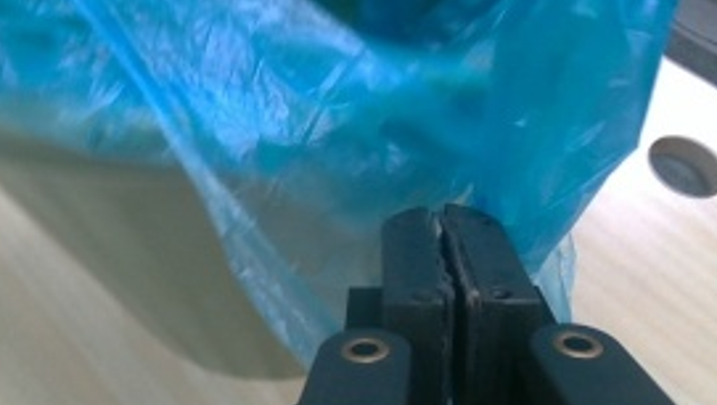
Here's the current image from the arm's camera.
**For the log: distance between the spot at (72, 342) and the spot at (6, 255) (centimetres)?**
6.5 centimetres.

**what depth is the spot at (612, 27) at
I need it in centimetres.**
9.8 centimetres.

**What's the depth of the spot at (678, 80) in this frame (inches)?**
15.8 inches.

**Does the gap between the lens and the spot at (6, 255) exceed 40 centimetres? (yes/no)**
No.

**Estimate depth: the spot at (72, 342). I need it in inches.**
10.8 inches.

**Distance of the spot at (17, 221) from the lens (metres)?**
0.311 metres.

